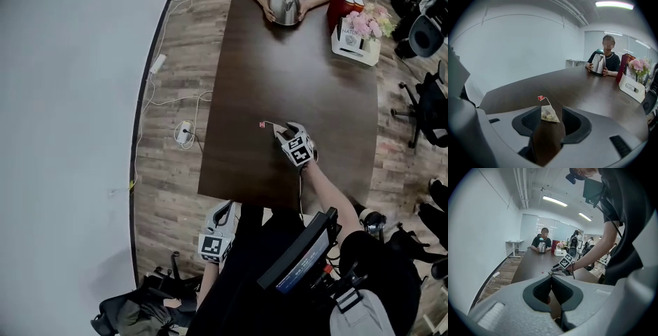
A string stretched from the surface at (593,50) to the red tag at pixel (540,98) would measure 10.1 ft.
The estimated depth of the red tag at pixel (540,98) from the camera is 0.6 ft.
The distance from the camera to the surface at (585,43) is 6.2 ft.
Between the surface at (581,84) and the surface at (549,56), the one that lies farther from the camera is the surface at (549,56).
